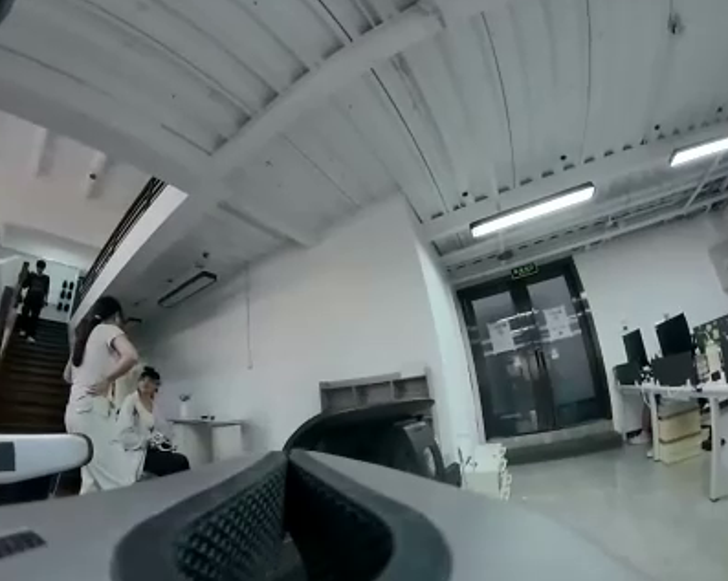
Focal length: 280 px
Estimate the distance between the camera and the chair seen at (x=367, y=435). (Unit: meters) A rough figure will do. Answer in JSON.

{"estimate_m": 0.4}

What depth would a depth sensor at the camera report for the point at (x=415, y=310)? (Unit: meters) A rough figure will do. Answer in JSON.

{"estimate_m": 2.2}

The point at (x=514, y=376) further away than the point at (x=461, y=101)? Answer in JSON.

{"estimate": true}

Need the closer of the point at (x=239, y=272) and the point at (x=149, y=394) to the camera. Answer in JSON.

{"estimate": "point at (x=149, y=394)"}

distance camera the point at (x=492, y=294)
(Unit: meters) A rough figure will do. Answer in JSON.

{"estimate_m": 4.4}

